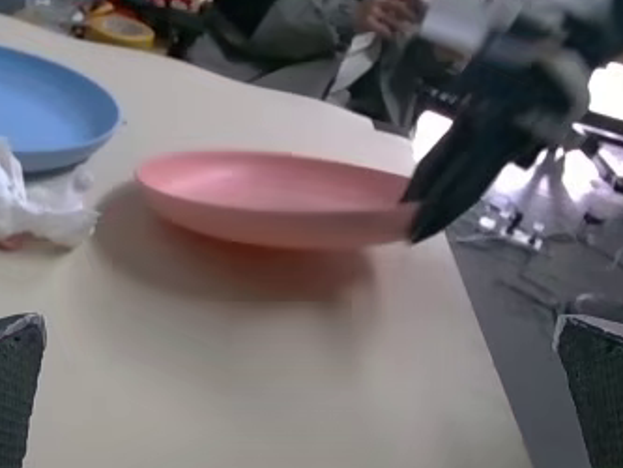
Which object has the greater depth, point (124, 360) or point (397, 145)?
point (397, 145)
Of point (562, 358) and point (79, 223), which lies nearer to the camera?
point (562, 358)
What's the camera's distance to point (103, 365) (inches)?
12.2
